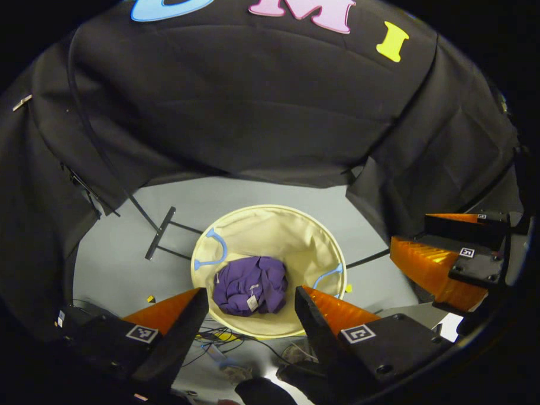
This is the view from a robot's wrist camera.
distance from the surface at x=113, y=87 to the pale grey floor near x=128, y=263 (inches): 34
the surface at x=296, y=155 camera distance (inches): 34
the pale grey floor near x=128, y=263 depth value (inches): 26
